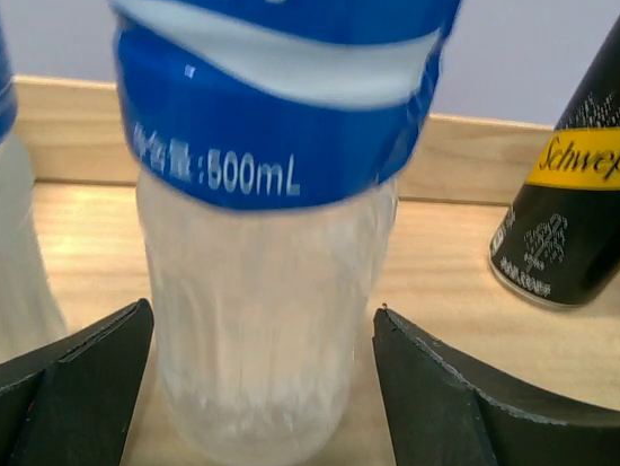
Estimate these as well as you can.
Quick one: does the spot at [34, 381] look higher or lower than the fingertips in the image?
lower
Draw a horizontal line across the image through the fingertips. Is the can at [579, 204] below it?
no
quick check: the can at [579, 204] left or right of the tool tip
right
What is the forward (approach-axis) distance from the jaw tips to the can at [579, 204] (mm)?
58 mm
